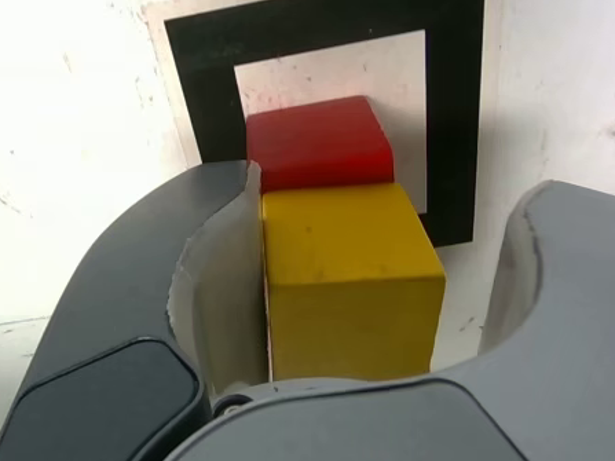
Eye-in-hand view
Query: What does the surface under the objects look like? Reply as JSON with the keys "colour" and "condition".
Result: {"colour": "white", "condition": "marked with small scuffs and specks"}
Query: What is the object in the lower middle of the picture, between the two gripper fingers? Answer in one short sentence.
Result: It is a yellow block.
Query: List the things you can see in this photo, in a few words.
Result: Red block, yellow block, black square outline, grey gripper fingers
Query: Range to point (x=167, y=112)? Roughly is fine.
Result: 176 millimetres or so.
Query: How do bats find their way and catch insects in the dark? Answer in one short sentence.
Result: Many bats use echolocation, making high-pitched calls and listening for the echoes.
